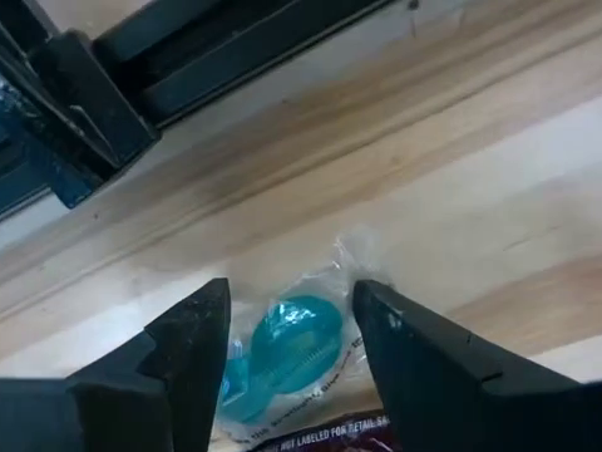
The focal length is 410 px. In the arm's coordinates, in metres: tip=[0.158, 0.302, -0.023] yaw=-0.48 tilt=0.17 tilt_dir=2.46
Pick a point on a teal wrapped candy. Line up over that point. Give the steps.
Teal wrapped candy: pixel (285, 349)
Going straight down, the gripper lands at: (302, 300)
Gap right in the picture ≈ -0.003 m
Gap up in the picture ≈ -0.006 m
Picture right, in the arm's axes = (cos(yaw), sin(yaw)) = (cos(-0.48), sin(-0.48)) = (0.887, -0.462)
Picture up, in the arm's axes = (-sin(yaw), cos(yaw)) = (0.462, 0.887)
Move = gap right × picture right + gap up × picture up = -0.003 × (0.887, -0.462) + (-0.006) × (0.462, 0.887) = (-0.005, -0.004) m
Target = tip + move = (0.158, 0.302) + (-0.005, -0.004) = (0.153, 0.298) m
Distance to move = √((-0.005)² + (-0.004)²) = 0.006 m
Lined up already (within 0.02 m)? 0.006 < 0.02, so yes
